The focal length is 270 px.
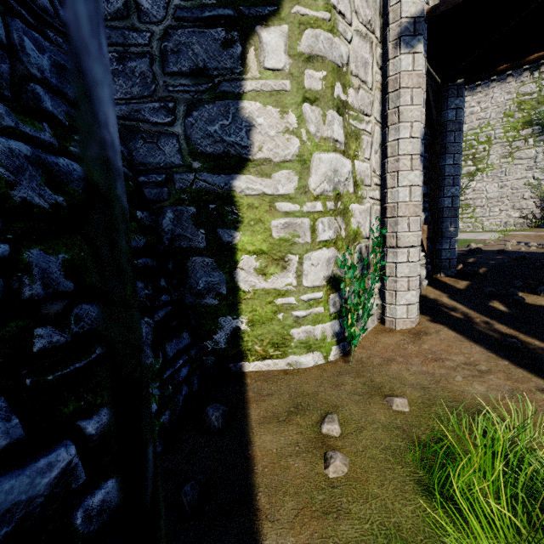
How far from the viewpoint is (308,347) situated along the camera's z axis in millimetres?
3852

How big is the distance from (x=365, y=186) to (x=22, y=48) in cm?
419

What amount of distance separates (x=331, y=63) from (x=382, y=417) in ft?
14.0

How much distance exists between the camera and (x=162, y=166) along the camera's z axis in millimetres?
3457

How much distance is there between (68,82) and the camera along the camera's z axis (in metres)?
2.75

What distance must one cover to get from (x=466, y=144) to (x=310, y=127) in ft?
96.2

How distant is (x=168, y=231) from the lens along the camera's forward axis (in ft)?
11.7

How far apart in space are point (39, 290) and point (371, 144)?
183 inches

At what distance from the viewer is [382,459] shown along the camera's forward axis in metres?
2.29

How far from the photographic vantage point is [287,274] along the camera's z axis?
3678 mm

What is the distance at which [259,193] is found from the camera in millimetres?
3520

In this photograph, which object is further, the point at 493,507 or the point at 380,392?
the point at 380,392

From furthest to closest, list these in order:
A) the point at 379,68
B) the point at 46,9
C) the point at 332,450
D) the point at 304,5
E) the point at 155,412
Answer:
the point at 379,68, the point at 304,5, the point at 46,9, the point at 155,412, the point at 332,450

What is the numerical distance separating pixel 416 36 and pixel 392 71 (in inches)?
21.2

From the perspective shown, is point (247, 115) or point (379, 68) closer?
point (247, 115)

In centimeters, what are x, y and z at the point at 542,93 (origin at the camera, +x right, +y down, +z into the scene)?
(2117, -1392, 2127)

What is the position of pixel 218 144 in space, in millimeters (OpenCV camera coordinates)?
(-681, -1602, 3430)

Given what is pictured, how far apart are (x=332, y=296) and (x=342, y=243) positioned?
78 cm

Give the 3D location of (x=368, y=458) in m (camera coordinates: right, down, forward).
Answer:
(0.82, 1.58, 2.30)

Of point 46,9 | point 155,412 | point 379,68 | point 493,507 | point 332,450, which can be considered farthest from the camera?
point 379,68

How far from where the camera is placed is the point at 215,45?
3.27m

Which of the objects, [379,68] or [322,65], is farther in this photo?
[379,68]

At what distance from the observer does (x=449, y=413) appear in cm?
266
